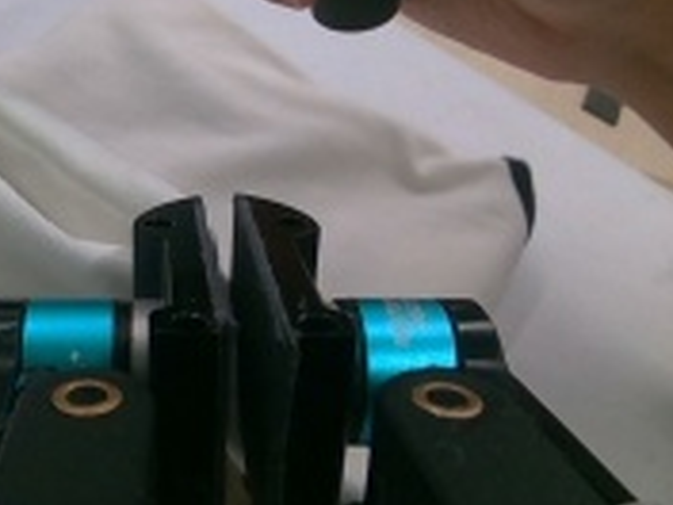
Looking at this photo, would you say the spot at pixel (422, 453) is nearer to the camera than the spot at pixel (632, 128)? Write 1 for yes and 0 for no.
1
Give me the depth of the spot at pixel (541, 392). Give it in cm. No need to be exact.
about 29 cm
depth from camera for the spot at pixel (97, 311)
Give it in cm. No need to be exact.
about 8 cm
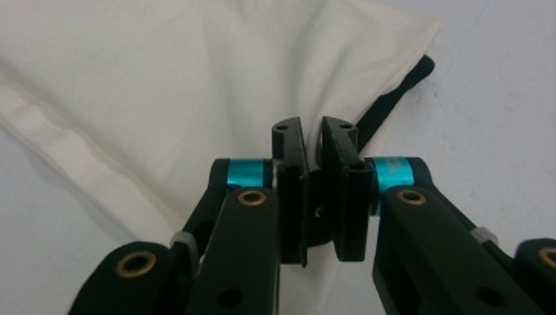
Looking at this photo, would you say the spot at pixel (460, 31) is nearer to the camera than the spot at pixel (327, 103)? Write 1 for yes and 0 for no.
0
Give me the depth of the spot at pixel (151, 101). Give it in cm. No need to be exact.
about 19 cm
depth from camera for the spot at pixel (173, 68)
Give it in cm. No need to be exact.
about 20 cm
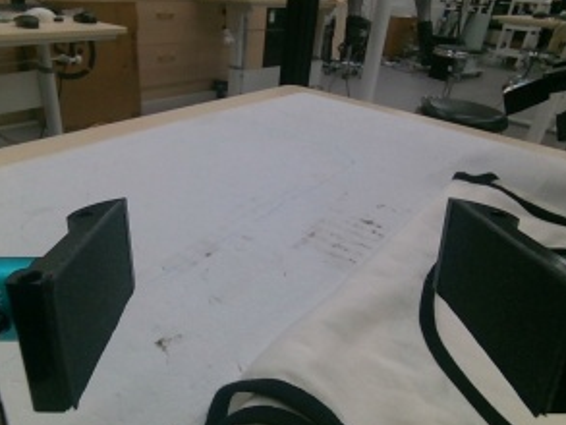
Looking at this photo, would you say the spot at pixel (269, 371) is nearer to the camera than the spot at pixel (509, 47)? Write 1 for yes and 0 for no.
1
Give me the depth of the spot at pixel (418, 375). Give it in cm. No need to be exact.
about 19 cm
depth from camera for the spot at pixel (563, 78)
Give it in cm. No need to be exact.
about 39 cm
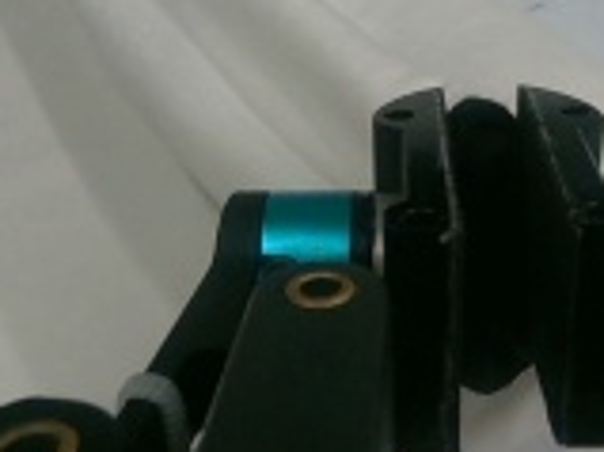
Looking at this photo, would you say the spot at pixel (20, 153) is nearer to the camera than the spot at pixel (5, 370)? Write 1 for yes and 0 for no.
0
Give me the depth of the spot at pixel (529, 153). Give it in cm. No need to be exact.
about 10 cm
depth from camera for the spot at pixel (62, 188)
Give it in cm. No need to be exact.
about 19 cm
